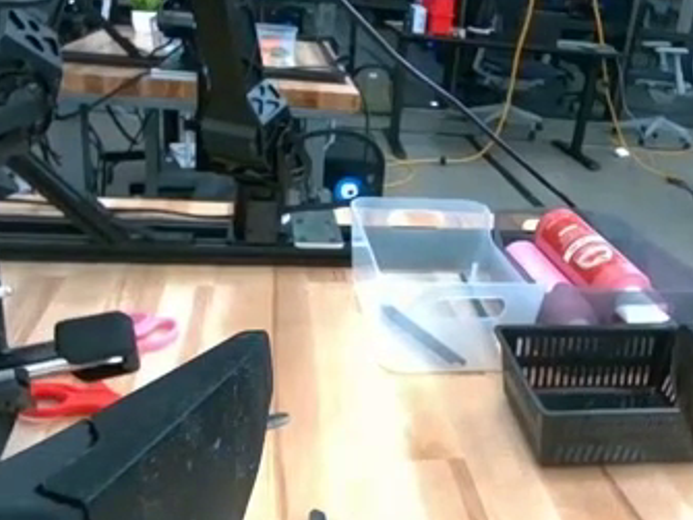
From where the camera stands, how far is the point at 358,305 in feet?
2.079

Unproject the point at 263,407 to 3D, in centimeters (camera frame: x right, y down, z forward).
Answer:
(-1.2, 2.3, 10.7)

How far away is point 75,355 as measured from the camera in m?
0.370

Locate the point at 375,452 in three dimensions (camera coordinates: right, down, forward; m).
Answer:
(0.020, 0.125, 0.444)

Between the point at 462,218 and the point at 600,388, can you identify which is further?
the point at 462,218

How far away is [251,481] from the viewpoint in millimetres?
102

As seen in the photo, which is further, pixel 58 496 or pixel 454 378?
pixel 454 378

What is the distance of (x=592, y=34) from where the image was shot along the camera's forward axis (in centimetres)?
435.1

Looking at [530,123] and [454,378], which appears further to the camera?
[530,123]

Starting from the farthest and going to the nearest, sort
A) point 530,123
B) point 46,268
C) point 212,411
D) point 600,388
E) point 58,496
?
point 530,123
point 46,268
point 600,388
point 212,411
point 58,496

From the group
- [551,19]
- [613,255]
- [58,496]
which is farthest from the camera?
[551,19]

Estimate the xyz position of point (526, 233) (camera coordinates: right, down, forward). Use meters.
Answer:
(0.186, -0.028, 0.680)

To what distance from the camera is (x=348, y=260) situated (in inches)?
27.74

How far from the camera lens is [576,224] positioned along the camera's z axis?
61.7 cm

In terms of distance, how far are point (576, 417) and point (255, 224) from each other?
0.390m

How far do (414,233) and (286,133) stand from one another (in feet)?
0.519

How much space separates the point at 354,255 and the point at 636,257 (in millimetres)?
265

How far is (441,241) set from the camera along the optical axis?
0.688 m

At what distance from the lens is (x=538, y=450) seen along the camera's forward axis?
1.401ft

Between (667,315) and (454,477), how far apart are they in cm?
23.4

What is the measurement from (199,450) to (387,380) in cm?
44.6

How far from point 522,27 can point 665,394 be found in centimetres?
399.6

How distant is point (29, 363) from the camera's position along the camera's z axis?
14.85 inches
